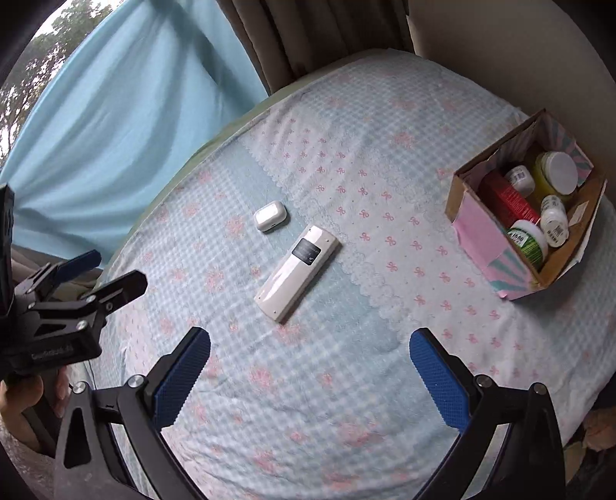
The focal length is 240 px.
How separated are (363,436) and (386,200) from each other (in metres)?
0.351

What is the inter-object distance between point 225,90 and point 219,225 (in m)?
0.607

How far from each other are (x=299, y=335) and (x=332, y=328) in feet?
0.163

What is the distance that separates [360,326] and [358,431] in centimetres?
15.3

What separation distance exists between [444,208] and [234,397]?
451 millimetres

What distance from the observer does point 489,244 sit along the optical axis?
8.71 inches

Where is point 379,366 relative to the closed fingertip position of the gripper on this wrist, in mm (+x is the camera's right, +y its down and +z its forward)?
(92, 101, 151)

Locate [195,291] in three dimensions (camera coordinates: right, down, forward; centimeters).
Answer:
(-22.1, 5.7, 42.2)

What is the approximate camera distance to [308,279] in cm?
34.2

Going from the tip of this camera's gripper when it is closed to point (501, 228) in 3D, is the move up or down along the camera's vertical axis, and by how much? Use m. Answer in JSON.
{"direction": "up", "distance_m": 0.073}

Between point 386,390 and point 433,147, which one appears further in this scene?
point 433,147

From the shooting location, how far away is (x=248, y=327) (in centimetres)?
36.2

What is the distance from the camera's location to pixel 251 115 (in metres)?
0.549

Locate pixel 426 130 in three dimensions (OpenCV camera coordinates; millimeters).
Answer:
(223, -249, 353)

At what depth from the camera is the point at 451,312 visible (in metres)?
0.268

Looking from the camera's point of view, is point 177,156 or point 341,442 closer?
point 341,442

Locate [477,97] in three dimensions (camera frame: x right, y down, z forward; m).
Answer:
(0.388, -0.380, 0.330)

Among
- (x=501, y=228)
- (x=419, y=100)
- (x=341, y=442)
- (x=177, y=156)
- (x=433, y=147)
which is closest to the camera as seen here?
(x=501, y=228)

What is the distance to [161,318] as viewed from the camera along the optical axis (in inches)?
17.18

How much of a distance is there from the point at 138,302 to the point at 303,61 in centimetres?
84.1

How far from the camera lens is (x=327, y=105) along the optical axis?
0.461 m

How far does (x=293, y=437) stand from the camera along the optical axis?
0.279 m

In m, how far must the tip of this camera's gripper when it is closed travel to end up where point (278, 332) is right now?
0.230

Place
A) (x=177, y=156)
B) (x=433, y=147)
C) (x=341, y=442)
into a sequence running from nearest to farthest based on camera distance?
(x=341, y=442), (x=433, y=147), (x=177, y=156)

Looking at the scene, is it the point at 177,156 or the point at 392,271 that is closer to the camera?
the point at 392,271

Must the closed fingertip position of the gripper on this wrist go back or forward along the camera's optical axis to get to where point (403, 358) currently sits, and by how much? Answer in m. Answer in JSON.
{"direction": "forward", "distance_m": 0.144}

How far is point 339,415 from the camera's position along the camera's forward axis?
273mm
